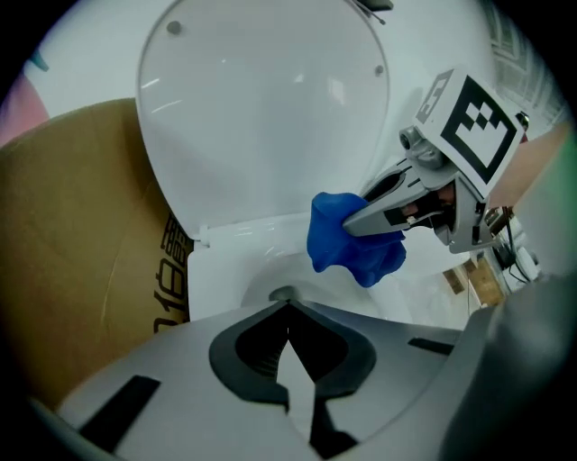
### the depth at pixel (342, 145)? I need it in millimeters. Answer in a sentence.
The distance from the camera to pixel (342, 145) is 197 mm.

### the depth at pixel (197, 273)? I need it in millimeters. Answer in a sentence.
The distance from the camera to pixel (197, 273) is 184 mm.

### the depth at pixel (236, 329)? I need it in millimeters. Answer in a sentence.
The distance from the camera to pixel (236, 329) is 61 mm.

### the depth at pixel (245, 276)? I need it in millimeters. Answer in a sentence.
The distance from the camera to pixel (245, 276) is 200 mm.

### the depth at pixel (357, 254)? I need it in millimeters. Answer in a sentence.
The distance from the camera to pixel (357, 254) is 167 mm.

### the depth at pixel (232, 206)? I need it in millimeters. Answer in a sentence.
The distance from the camera to pixel (232, 206) is 218 mm.

